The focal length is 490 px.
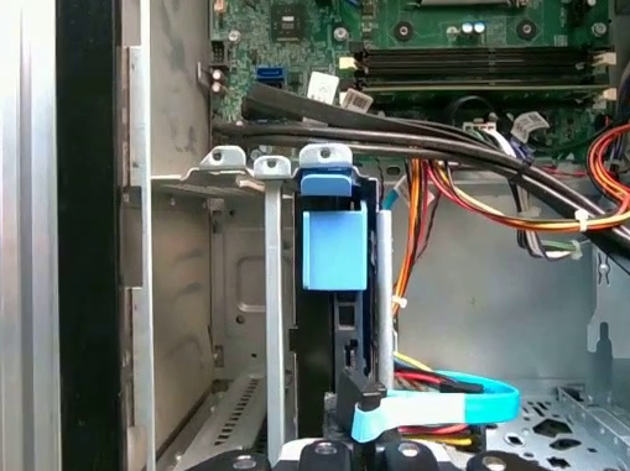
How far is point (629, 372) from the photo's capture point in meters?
0.278

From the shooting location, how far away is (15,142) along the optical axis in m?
0.333

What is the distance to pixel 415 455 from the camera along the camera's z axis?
0.356 feet

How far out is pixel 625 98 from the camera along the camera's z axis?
27.8 centimetres

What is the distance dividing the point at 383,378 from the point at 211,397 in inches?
5.89

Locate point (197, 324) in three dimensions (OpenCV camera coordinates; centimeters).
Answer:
(-6.7, 5.1, 28.5)

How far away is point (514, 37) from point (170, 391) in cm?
27.6

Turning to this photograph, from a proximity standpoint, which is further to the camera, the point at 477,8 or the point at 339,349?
the point at 477,8

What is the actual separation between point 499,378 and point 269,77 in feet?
0.792

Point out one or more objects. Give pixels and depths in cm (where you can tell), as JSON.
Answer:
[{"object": "light blue flat cable", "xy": [452, 404]}, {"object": "disk", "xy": [334, 245], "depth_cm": 16.2}]

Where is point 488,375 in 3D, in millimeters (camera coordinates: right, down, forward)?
(113, 91, 317)

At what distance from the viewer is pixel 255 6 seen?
297mm

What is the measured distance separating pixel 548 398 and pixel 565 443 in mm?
60

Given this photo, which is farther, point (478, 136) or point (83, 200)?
point (478, 136)

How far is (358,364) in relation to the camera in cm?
16.9

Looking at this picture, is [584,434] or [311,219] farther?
[584,434]

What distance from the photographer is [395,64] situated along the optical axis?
28.9 cm

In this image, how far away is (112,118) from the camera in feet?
0.484
